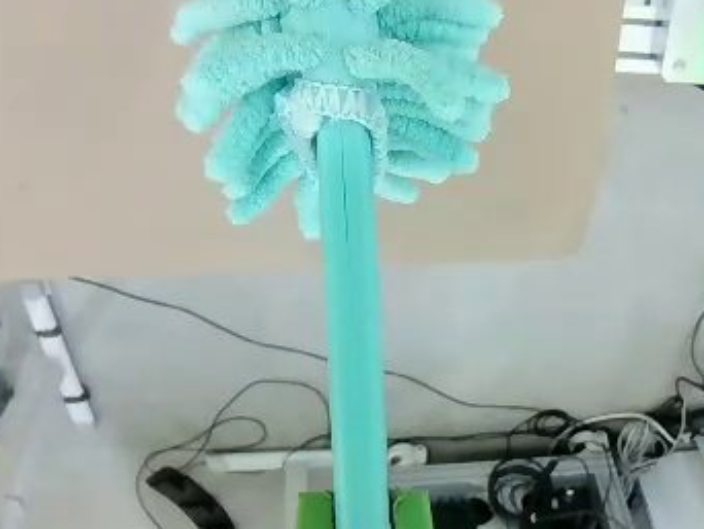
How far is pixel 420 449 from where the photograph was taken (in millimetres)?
1921

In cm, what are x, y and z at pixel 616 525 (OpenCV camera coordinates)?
(65.9, 63.7, 169.4)

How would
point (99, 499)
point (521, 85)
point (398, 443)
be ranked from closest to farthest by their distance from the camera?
point (521, 85)
point (398, 443)
point (99, 499)

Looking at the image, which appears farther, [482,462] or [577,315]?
[482,462]

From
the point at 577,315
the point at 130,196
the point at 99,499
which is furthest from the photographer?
the point at 99,499

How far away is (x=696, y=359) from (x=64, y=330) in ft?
5.209

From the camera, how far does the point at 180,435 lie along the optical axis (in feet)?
6.332

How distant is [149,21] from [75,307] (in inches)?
54.54

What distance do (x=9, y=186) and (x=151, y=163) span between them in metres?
0.101

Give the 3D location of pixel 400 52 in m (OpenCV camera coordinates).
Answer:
(0.008, -0.037, 0.126)

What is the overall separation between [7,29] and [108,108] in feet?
0.261

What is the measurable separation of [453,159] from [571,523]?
183.0 centimetres

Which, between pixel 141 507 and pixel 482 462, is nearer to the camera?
pixel 482 462

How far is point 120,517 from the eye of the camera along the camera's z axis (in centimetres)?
216.2

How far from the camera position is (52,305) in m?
1.644

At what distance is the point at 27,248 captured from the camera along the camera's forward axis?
48.9cm

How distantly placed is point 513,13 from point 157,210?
9.97 inches

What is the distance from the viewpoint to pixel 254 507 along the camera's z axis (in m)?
2.127

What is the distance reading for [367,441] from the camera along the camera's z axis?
12.4 centimetres

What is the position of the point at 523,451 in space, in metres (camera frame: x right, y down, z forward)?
(0.470, 0.505, 1.957)

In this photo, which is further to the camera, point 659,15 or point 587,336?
point 587,336

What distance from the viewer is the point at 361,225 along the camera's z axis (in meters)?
0.126

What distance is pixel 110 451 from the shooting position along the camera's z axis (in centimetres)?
196.9
